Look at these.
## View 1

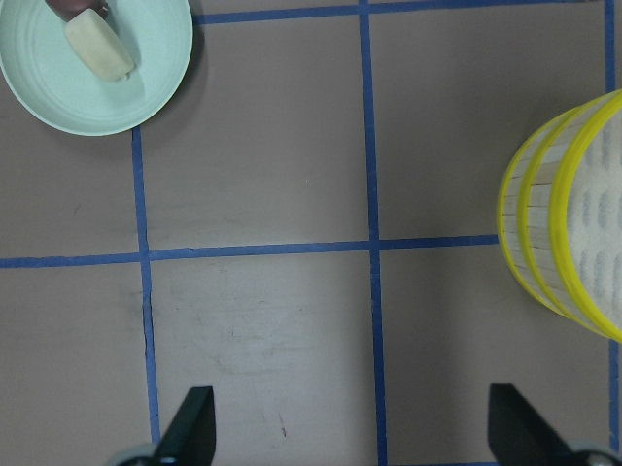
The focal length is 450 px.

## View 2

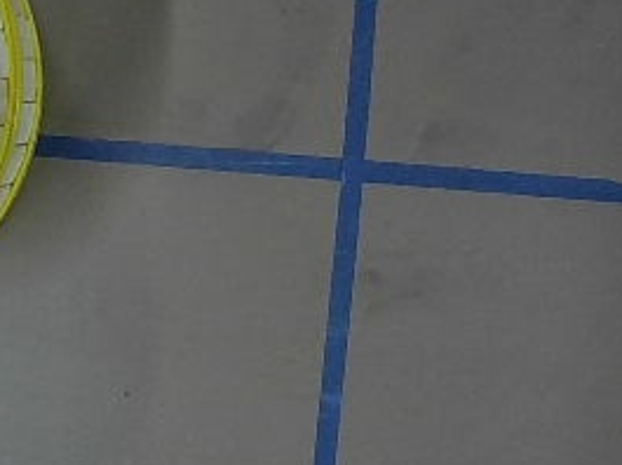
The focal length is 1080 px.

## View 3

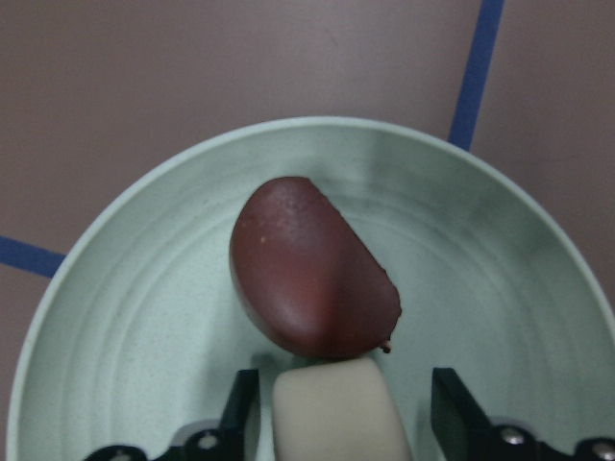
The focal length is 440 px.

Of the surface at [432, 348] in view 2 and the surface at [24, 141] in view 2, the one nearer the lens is the surface at [24, 141] in view 2.
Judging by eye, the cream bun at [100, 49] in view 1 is 17 in from the camera.
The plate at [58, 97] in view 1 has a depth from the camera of 18 in.
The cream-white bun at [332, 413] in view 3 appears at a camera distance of 5 in.
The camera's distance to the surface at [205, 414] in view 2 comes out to 19 in.
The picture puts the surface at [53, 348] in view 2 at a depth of 19 in.
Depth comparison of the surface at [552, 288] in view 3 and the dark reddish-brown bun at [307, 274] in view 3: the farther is the surface at [552, 288] in view 3.
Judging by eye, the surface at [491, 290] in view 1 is 18 in from the camera.
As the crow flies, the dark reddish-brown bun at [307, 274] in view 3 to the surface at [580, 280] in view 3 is 4 in.
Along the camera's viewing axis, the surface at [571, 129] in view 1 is 14 in out.
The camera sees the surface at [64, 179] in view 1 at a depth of 19 in.
